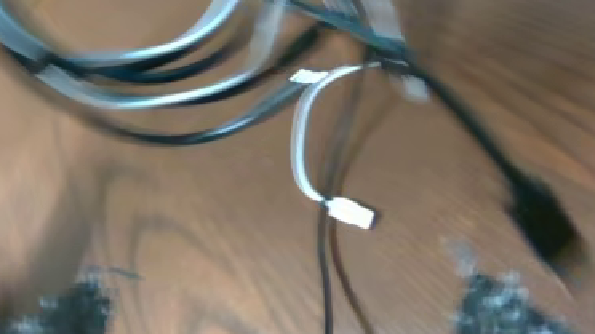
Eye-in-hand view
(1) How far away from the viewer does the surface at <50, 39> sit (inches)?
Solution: That's 28.5 inches.
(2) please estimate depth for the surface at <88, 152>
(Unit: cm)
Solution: Depth: 52.8 centimetres.
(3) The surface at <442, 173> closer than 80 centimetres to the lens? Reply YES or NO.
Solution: YES
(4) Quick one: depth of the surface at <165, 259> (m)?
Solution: It's about 0.404 metres away.
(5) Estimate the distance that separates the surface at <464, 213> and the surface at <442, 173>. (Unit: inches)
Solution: Best guess: 1.2 inches.
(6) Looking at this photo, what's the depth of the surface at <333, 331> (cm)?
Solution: I'd estimate 31.3 centimetres.
